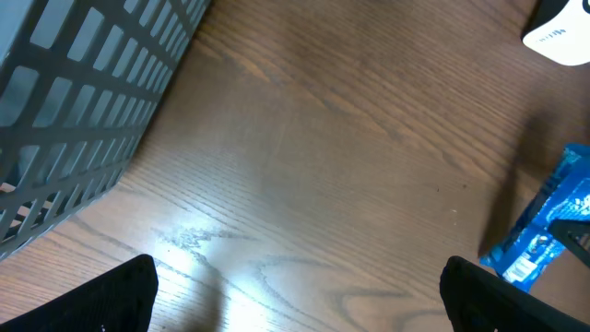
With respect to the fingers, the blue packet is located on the right.
